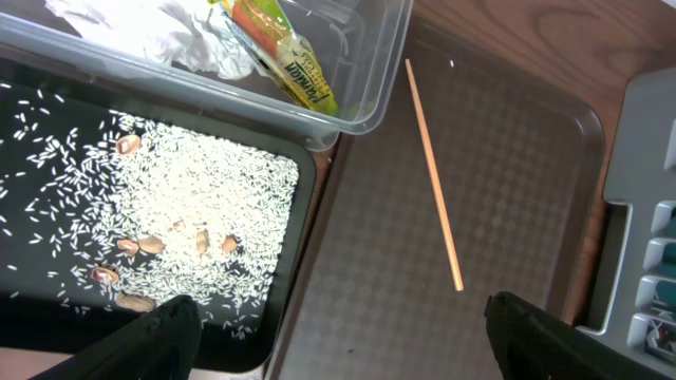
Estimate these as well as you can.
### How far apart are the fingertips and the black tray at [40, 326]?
approx. 287 millimeters

